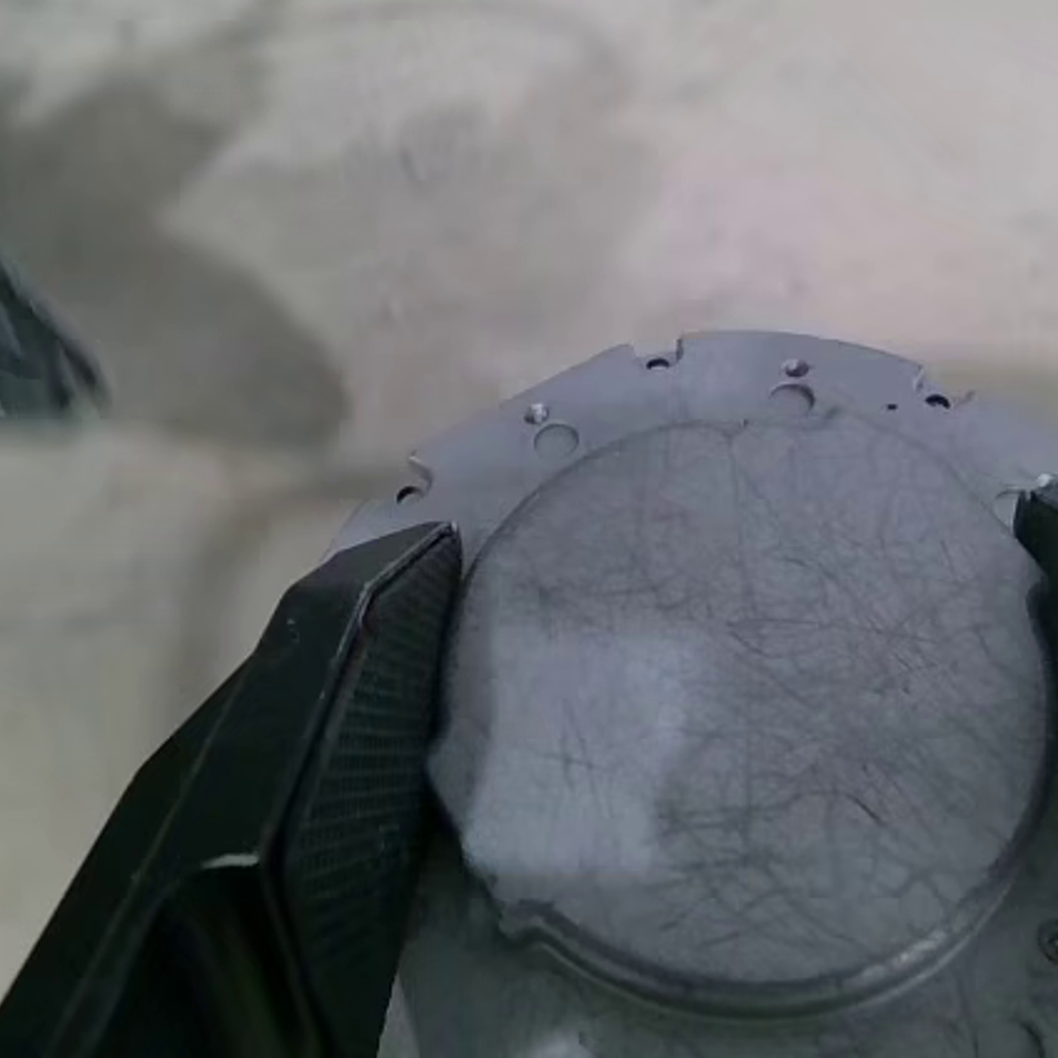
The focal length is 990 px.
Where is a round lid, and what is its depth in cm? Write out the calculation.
Location: (739, 764)
Edge pixels: (440, 745), (1046, 688)
Size in pixels = sqrt((1046 - 440)**2 + (745 - 688)**2) = 609 px
Real size ~ 5.4 cm
Depth = focal length * real size / size in pixels = 990 * 5.4 / 609 = 8.8 cm
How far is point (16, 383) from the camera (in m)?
0.106
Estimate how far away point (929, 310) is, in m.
0.168
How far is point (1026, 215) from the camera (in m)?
0.176
